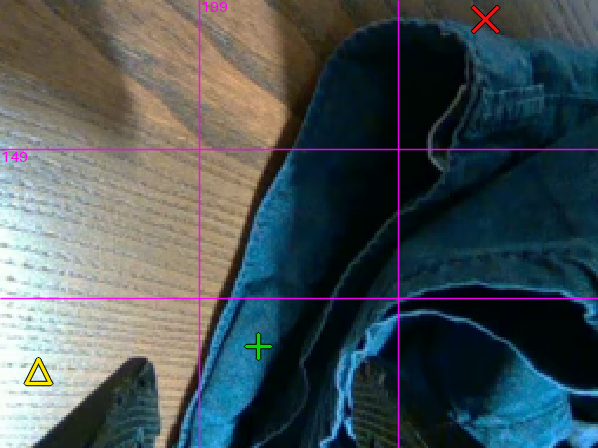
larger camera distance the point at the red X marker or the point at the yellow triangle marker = point at the red X marker
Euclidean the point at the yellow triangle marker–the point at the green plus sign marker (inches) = 2.7
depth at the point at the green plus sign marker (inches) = 6.7
